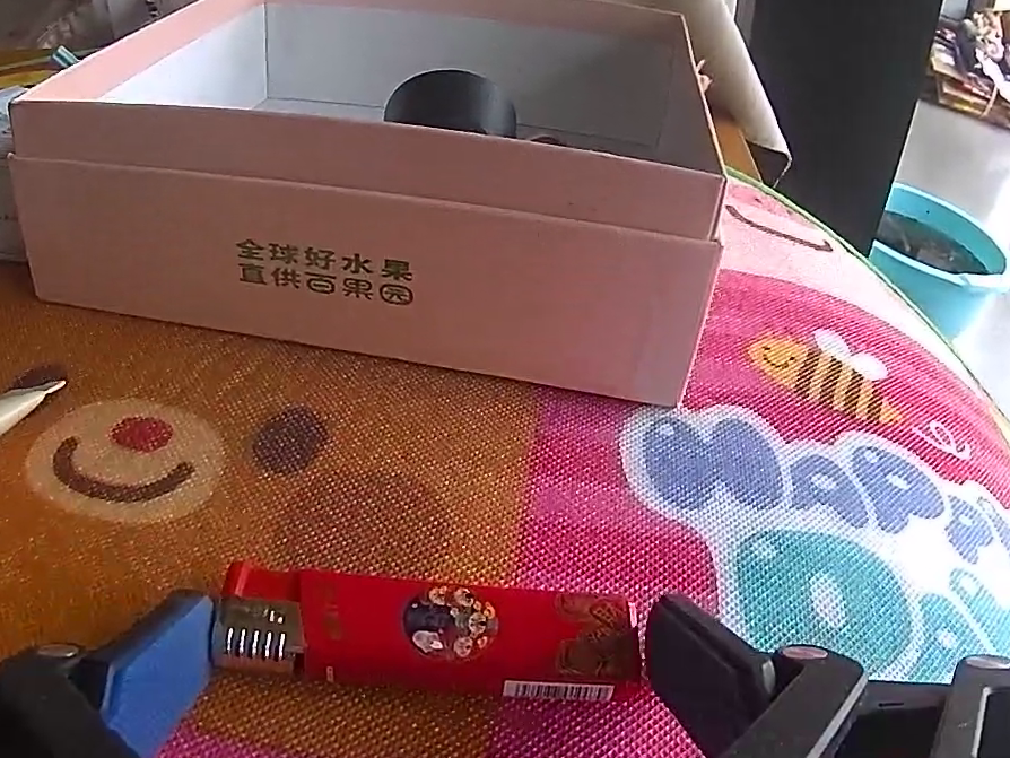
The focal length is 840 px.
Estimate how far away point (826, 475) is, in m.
0.203
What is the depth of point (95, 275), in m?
0.233
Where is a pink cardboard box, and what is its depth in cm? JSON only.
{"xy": [218, 173], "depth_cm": 20.6}
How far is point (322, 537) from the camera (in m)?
0.182
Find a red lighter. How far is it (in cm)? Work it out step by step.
Position in the image: (318, 626)
Opposite edges: (424, 688), (434, 581)
Size in pixels = √((434 − 424)² + (688 − 581)²) = 107 px
Physical size ≈ 1.9 cm
Distance = focal length × physical size / size in pixels = 840 × 1.9 / 107 = 14.9 cm
